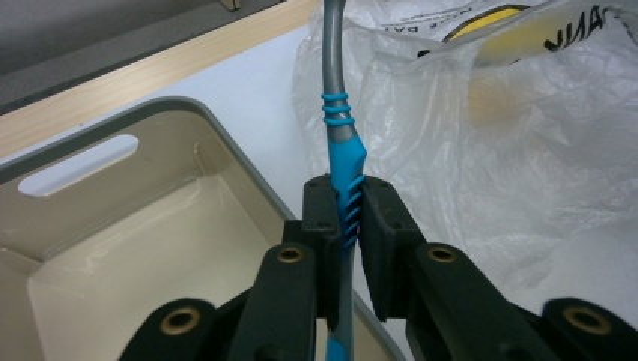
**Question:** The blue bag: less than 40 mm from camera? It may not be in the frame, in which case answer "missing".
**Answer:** missing

**Question:** How do the spot at pixel <3, 170> and the toothbrush compare, which is closer to the camera? It may not be in the frame, in which case answer "missing".
**Answer:** the toothbrush

